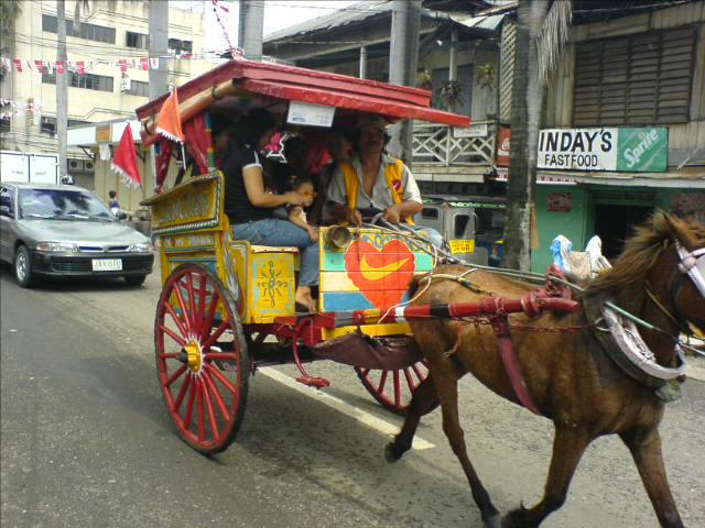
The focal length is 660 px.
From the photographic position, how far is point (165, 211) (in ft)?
17.2

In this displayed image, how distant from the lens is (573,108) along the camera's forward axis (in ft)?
44.8

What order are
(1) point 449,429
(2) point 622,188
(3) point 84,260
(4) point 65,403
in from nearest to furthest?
(1) point 449,429 < (4) point 65,403 < (3) point 84,260 < (2) point 622,188

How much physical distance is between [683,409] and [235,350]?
376 cm

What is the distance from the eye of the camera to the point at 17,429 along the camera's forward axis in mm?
4652

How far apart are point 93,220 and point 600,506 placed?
32.6 feet

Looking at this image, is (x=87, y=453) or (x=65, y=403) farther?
(x=65, y=403)

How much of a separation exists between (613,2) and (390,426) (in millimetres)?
10786

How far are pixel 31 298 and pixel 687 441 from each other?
870cm

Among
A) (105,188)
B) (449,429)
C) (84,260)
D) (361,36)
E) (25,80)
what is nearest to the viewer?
(449,429)

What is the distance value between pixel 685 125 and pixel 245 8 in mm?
8334

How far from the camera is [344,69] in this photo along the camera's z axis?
19.6m

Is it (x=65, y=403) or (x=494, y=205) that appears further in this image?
(x=494, y=205)

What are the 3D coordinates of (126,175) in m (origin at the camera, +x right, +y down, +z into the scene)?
(-1.79, -0.70, 5.25)

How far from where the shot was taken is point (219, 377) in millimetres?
4242

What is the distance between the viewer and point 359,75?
683 inches

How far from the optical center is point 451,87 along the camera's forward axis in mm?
15375

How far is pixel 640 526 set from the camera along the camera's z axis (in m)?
3.42

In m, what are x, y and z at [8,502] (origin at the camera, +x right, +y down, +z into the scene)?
(-1.90, 1.32, 3.66)

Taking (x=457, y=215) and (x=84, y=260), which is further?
(x=457, y=215)

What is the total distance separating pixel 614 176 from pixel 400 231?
8876mm

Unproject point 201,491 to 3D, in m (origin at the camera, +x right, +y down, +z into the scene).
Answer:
(-0.86, 1.30, 3.77)

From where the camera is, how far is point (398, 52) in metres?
11.0
